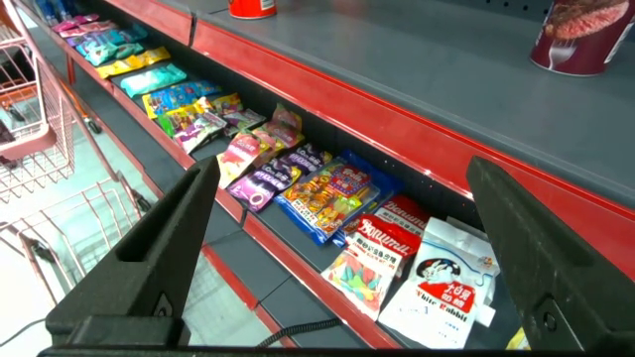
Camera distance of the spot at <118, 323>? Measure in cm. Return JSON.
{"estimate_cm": 6.5}
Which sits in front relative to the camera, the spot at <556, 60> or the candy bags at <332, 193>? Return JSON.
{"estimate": "spot at <556, 60>"}
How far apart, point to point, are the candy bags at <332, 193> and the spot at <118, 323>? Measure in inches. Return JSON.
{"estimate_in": 26.1}
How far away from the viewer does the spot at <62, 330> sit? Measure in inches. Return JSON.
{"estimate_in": 2.6}
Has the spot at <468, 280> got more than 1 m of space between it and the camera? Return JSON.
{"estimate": false}
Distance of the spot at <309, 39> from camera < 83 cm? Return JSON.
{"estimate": true}
